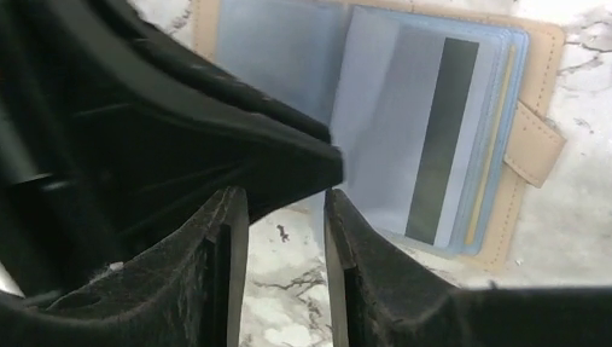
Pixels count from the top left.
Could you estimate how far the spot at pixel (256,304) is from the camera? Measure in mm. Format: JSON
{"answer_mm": 287}
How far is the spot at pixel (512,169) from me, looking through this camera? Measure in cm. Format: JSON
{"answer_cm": 21.6}
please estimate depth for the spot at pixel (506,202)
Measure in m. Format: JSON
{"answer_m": 0.221}
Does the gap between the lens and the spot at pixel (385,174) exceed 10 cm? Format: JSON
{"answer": true}
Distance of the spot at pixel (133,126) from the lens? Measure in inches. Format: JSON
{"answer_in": 5.3}
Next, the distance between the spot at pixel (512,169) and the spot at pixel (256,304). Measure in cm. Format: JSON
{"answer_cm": 15.0}
